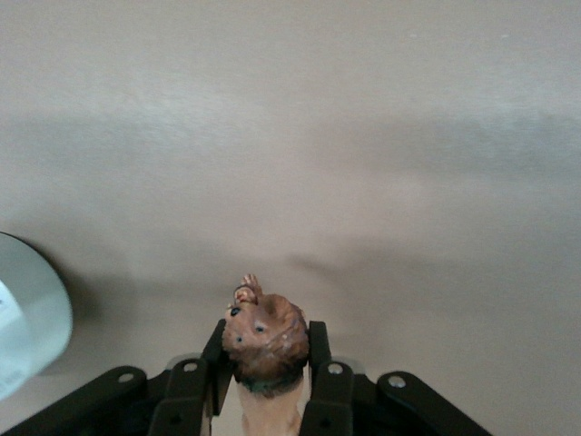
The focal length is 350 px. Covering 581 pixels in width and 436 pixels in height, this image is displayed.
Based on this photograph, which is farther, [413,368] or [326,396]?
[413,368]

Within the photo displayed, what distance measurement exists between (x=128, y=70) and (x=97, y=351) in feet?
0.654

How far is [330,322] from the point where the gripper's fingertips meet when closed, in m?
0.076

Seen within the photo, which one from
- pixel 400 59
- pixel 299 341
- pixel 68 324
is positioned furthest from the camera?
pixel 68 324

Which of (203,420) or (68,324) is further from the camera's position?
(68,324)

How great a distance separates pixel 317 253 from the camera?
221 millimetres

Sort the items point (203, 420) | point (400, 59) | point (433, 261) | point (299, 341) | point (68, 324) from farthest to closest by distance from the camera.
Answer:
point (68, 324) → point (433, 261) → point (400, 59) → point (299, 341) → point (203, 420)

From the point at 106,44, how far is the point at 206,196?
0.106 m

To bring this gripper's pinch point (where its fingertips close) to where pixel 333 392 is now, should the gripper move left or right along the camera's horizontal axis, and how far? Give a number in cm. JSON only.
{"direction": "right", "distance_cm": 2.2}

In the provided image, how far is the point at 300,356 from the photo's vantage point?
13.2 centimetres

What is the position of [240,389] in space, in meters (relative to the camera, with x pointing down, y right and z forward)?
(0.067, -0.021, 0.140)

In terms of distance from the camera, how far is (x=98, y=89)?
0.696 feet

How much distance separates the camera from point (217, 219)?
22.3 cm

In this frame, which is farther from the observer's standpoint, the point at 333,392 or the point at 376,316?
the point at 376,316

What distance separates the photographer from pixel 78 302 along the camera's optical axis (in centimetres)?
25.0

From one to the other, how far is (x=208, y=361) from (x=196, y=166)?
0.419 feet

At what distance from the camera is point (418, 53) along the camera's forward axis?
18.8cm

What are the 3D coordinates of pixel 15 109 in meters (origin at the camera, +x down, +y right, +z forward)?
(-0.071, -0.176, 0.221)

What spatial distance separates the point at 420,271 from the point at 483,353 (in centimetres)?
7.1

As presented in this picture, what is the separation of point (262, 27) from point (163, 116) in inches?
3.05

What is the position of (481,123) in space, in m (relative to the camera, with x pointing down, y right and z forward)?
(-0.054, 0.104, 0.192)

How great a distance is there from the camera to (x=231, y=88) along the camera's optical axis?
20.3 cm

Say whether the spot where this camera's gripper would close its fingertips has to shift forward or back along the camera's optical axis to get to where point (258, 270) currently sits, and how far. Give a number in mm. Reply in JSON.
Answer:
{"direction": "forward", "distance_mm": 64}

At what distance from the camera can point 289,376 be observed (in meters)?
0.130

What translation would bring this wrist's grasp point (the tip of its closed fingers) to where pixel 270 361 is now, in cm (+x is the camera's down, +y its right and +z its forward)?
(-1.2, 0.2, -3.8)

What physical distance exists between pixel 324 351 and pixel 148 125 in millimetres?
168

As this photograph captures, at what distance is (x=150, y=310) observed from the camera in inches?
9.63
